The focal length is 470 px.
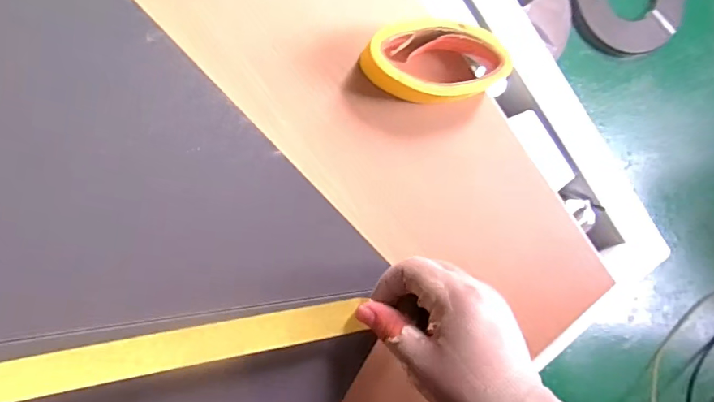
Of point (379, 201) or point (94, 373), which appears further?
point (379, 201)

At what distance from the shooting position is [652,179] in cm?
168.9

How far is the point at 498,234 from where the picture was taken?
0.448 metres

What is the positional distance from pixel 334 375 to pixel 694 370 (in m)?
1.744

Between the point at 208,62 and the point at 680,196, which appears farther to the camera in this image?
the point at 680,196

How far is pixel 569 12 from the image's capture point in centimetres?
155.0

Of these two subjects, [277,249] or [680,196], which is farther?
[680,196]

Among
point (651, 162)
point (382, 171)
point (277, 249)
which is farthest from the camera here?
point (651, 162)

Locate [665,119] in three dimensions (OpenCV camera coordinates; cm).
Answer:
(96.8, -25.3, 165.0)

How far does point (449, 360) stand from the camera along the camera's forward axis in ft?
0.992

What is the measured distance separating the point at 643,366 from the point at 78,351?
1.751 metres

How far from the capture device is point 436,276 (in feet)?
1.062

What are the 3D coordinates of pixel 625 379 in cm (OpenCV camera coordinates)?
(82.8, 56.3, 156.7)

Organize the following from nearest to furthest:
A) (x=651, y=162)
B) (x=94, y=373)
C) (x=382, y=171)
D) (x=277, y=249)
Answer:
(x=94, y=373)
(x=277, y=249)
(x=382, y=171)
(x=651, y=162)

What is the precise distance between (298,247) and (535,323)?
242mm

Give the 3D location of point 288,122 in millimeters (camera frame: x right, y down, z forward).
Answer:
(-58, -64, 388)

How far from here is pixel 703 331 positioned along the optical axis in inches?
66.85

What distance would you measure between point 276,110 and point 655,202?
1.682m

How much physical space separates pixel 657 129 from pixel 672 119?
52 millimetres

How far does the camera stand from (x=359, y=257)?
375 mm

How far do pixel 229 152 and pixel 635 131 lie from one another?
64.10 inches

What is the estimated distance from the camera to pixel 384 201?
0.418 metres

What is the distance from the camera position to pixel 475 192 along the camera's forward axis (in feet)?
1.441
